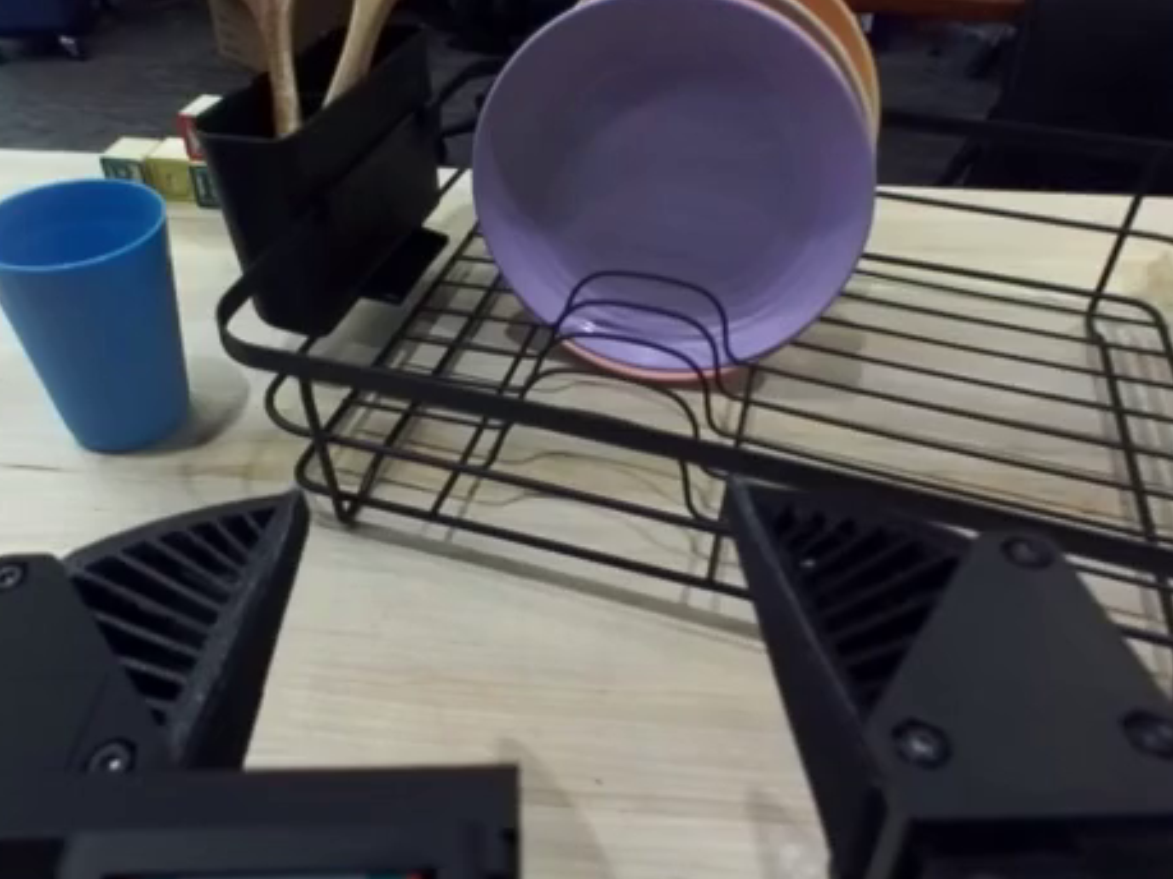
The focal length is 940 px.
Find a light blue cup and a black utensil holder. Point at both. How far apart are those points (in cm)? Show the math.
Light blue cup: at (70, 241), depth: about 41.4 cm
Black utensil holder: at (325, 187), depth: about 40.7 cm
Offset in the image plane: about 11.7 cm
Depth offset = 41.4 - 40.7 = 0.7 cm
Distance = sqrt(offset in the image plane^2 + depth offset^2) = sqrt(11.7^2 + 0.7^2) = 11.7 cm
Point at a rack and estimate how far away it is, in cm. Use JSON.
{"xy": [972, 374], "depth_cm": 47.0}
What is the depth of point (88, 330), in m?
0.370
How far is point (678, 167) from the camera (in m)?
0.420
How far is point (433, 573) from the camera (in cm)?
37.1
